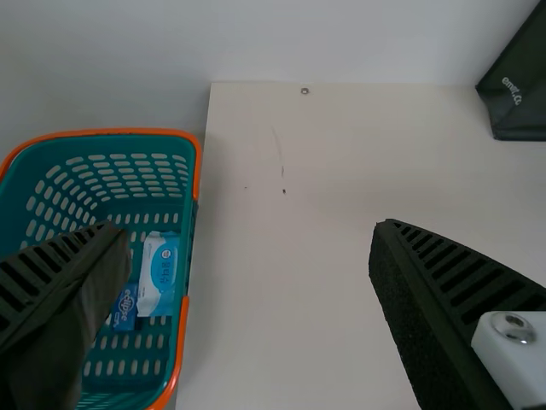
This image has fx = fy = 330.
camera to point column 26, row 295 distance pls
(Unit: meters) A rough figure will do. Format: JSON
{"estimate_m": 0.08}
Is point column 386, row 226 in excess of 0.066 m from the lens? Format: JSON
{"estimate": true}
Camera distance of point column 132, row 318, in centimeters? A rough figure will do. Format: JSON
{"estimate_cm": 52}
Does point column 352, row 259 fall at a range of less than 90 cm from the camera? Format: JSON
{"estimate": true}
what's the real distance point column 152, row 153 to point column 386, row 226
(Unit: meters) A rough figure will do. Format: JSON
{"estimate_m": 0.48}
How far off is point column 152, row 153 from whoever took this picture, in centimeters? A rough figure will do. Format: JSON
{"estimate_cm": 53}
